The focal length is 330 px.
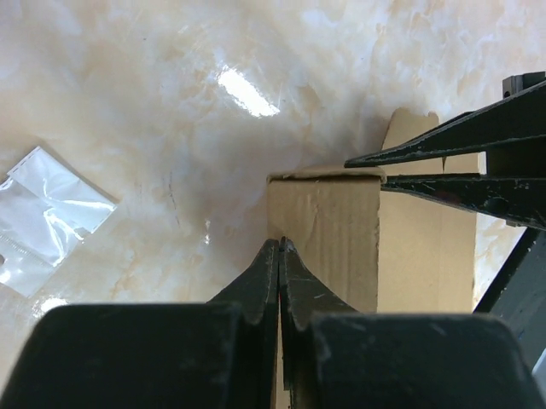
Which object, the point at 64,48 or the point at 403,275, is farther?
the point at 403,275

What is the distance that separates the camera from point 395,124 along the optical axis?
0.855 feet

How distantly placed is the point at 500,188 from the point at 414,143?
42 millimetres

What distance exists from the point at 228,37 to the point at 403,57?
0.452ft

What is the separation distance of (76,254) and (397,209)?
8.69 inches

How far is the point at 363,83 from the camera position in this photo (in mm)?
246

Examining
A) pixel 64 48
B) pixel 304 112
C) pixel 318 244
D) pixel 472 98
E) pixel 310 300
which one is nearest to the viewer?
pixel 310 300

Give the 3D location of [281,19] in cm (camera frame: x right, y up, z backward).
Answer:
(0.3, 12.1, -21.6)

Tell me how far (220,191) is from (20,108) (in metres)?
0.115

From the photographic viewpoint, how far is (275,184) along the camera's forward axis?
5.87 inches

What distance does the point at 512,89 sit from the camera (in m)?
0.175

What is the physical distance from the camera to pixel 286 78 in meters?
0.224

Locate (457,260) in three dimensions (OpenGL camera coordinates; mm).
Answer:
(159, -49, -292)

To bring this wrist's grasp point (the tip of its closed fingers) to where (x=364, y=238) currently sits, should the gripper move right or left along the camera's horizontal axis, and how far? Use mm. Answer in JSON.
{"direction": "right", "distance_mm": 37}

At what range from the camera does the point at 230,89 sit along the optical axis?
0.211 m

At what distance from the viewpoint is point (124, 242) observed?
0.665 ft

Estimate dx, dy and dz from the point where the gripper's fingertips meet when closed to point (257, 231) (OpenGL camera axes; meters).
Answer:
(-0.015, 0.001, -0.085)

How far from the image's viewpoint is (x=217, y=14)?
7.91 inches

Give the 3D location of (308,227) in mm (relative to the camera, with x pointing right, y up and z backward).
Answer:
(14, -10, -151)

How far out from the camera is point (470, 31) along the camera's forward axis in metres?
0.277

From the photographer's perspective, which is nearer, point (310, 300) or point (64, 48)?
point (310, 300)

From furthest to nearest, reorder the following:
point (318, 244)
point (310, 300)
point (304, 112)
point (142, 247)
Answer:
point (304, 112)
point (142, 247)
point (318, 244)
point (310, 300)

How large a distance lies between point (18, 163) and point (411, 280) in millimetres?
278

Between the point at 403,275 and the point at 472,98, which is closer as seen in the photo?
the point at 403,275

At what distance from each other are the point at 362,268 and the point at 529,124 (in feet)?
0.279

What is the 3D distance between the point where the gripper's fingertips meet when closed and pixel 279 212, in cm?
1.6

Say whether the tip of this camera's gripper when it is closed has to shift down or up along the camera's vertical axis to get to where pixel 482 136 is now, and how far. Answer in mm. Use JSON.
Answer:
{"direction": "up", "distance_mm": 47}
